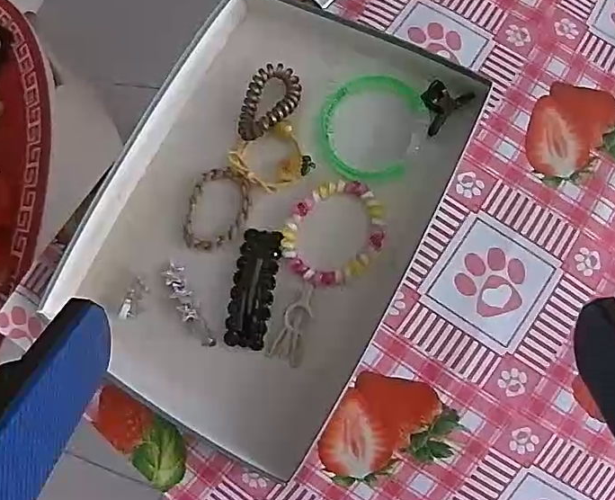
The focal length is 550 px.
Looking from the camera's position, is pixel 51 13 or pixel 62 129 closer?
pixel 62 129

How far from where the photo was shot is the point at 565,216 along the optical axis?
348 millimetres

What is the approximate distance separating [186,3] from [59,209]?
1.972 ft

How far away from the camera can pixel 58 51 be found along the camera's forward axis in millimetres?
1110

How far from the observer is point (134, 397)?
0.341m

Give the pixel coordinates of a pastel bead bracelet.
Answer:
(338, 233)

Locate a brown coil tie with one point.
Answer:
(270, 99)

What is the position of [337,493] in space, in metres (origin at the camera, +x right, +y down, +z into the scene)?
(0.018, 0.165, 0.347)

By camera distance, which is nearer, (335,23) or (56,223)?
(335,23)

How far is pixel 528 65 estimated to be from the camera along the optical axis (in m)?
0.370

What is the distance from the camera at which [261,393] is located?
0.359m

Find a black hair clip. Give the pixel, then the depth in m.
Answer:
(253, 287), 0.365 m

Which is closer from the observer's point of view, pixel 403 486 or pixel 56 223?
pixel 403 486

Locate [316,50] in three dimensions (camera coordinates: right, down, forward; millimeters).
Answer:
(6, -148, 395)

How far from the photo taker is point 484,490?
12.96 inches

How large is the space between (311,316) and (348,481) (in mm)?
115

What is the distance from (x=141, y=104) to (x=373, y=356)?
85.0cm

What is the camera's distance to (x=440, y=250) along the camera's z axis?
0.361 m

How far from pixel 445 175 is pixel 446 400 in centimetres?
14.9

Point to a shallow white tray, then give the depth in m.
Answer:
[140, 199], 0.401 m

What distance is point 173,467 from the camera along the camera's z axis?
364mm

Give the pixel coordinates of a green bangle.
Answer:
[367,119]
